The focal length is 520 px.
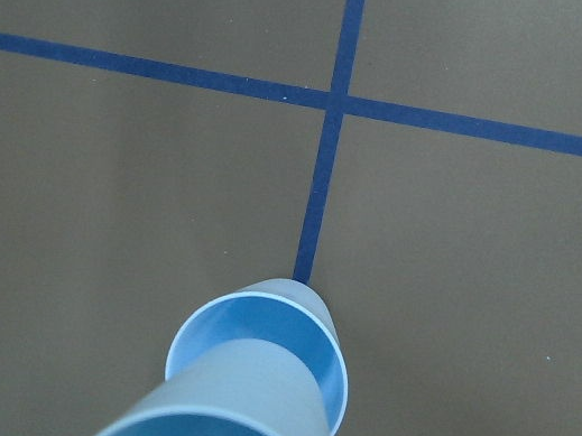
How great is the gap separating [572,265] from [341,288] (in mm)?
124

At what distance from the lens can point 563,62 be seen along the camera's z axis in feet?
0.889

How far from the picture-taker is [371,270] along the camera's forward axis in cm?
29.1

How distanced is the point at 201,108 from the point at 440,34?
0.138m

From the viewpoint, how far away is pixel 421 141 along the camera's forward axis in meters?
0.282

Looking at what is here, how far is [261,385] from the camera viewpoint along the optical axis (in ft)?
0.520

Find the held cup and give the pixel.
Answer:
[230, 426]

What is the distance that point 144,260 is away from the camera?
0.306m

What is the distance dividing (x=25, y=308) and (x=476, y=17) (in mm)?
311

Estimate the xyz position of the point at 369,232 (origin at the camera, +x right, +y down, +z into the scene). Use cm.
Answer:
(4.4, 0.8, 28.9)

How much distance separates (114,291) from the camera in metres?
0.310

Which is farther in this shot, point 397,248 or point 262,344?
point 397,248

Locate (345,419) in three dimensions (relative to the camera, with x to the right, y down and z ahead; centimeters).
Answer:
(3.2, 11.6, 29.9)

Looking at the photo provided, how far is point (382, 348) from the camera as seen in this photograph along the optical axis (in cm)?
29.3

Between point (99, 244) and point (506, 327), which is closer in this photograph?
point (506, 327)

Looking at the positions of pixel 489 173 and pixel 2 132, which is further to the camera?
pixel 2 132

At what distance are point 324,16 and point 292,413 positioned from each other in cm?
21.4

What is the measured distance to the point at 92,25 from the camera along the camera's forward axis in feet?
0.981
